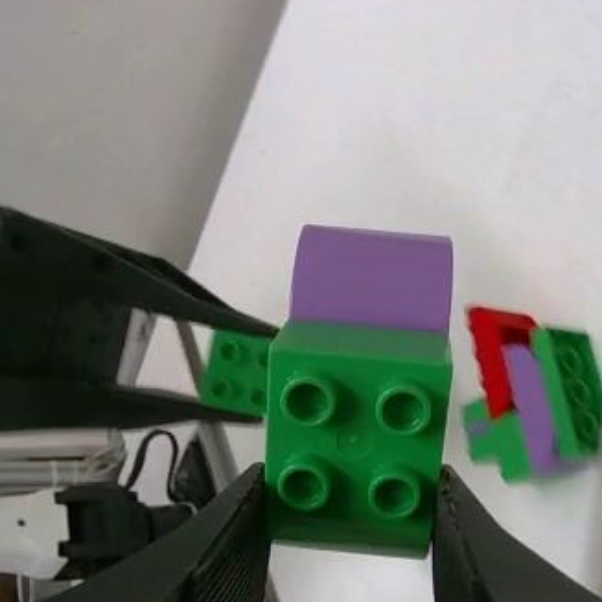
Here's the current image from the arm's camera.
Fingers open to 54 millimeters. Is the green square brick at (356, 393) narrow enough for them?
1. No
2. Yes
2
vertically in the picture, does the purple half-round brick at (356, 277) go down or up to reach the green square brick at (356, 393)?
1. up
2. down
2
